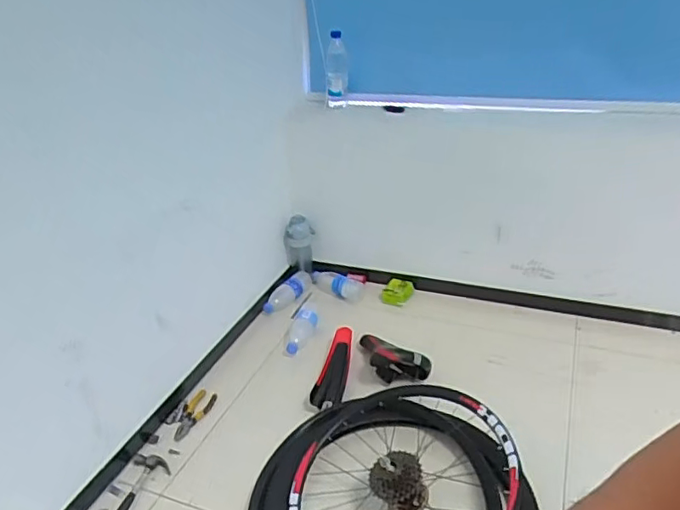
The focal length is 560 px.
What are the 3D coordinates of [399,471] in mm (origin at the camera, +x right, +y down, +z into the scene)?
(112, 411, 1074)

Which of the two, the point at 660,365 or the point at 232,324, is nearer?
the point at 660,365

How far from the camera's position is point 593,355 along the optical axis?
4.952ft

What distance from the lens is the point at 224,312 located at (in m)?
1.682

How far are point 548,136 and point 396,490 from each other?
0.984 metres

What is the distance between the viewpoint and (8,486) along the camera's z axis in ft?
3.332

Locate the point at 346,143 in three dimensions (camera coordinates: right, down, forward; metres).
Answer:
(0.019, -0.327, 1.652)

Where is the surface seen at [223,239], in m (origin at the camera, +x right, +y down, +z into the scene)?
(-0.339, -0.046, 1.641)

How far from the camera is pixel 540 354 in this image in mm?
1520

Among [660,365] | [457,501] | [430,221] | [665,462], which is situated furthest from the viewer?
[430,221]

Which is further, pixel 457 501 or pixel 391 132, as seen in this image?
pixel 391 132

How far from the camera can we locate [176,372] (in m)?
1.601

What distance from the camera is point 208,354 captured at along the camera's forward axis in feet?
5.210

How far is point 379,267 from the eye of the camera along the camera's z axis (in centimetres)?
193.5

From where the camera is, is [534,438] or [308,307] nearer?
[534,438]

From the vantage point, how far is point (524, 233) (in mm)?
1673

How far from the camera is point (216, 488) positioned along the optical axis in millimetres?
1240

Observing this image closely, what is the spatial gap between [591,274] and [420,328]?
20.45 inches

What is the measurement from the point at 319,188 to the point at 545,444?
96.1cm

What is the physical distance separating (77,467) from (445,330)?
97.7cm

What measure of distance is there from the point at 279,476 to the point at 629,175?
1125mm

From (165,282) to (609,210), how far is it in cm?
123.3

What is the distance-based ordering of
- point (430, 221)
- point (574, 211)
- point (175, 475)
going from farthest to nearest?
point (430, 221) > point (574, 211) > point (175, 475)
